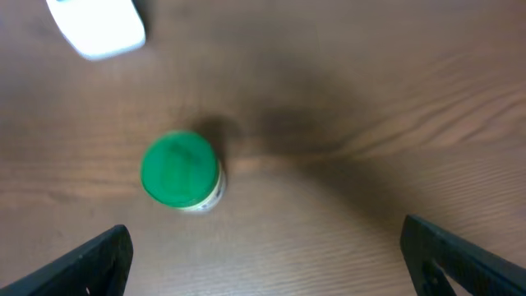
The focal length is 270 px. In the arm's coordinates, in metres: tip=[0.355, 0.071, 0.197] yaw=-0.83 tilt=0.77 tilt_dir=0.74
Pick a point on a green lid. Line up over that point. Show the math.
Green lid: pixel (179, 171)
Where the gripper would land: (261, 241)
Gap right in the picture ≈ -0.068 m
Gap up in the picture ≈ 0.056 m
Picture right, in the arm's axes = (cos(yaw), sin(yaw)) = (cos(-0.83), sin(-0.83)) = (0.675, -0.738)
Picture up, in the arm's axes = (-sin(yaw), cos(yaw)) = (0.738, 0.675)
Move = gap right * picture right + gap up * picture up = -0.068 * (0.675, -0.738) + 0.056 * (0.738, 0.675) = (-0.005, 0.088) m
Target = tip + move = (0.355, 0.071) + (-0.005, 0.088) = (0.350, 0.159) m
Distance to move = sqrt((-0.005)^2 + 0.088^2) = 0.088 m
Lined up already (within 0.02 m)? 0.088 >= 0.02, so no
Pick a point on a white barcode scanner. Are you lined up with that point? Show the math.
White barcode scanner: pixel (101, 27)
Where the gripper would land: (261, 241)
Gap right in the picture ≈ -0.198 m
Gap up in the picture ≈ 0.246 m
Picture right, in the arm's axes = (cos(yaw), sin(yaw)) = (cos(-0.83), sin(-0.83)) = (0.675, -0.738)
Picture up, in the arm's axes = (-sin(yaw), cos(yaw)) = (0.738, 0.675)
Move = gap right * picture right + gap up * picture up = -0.198 * (0.675, -0.738) + 0.246 * (0.738, 0.675) = (0.048, 0.312) m
Target = tip + move = (0.355, 0.071) + (0.048, 0.312) = (0.403, 0.383) m
Distance to move = sqrt(0.048^2 + 0.312^2) = 0.316 m
Lined up (within 0.02 m)? 0.316 >= 0.02, so no
